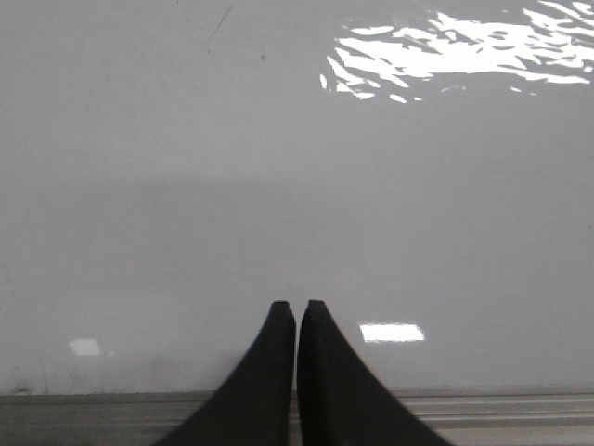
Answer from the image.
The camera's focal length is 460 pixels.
<question>The surface at (90, 179): less than 63 mm from camera?
(A) No
(B) Yes</question>
<answer>(A)</answer>
<question>Report the depth value at the surface at (489, 217).
(A) 147 mm
(B) 61 mm
(C) 228 mm
(D) 94 mm</question>
<answer>(A)</answer>
<question>How much is the distance from the surface at (489, 217) to the surface at (240, 285)?
(A) 83 mm
(B) 48 mm</question>
<answer>(A)</answer>
<question>How far from the camera would you say the surface at (116, 226) is?
(A) 154 mm
(B) 86 mm</question>
<answer>(A)</answer>
<question>How far off is the surface at (240, 285) from whoever took this picture?
(A) 268 mm
(B) 82 mm
(C) 46 mm
(D) 149 mm</question>
<answer>(D)</answer>
<question>What's the range from the camera to the surface at (522, 216)?
(A) 88 mm
(B) 400 mm
(C) 146 mm
(D) 242 mm</question>
<answer>(C)</answer>
<question>What's the spatial distance between the surface at (522, 216) and the surface at (90, 179)?
(A) 501 mm
(B) 267 mm
(C) 142 mm</question>
<answer>(C)</answer>
